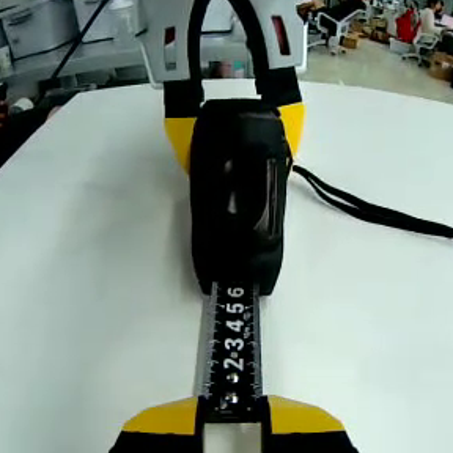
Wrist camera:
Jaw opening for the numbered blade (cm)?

2 cm.

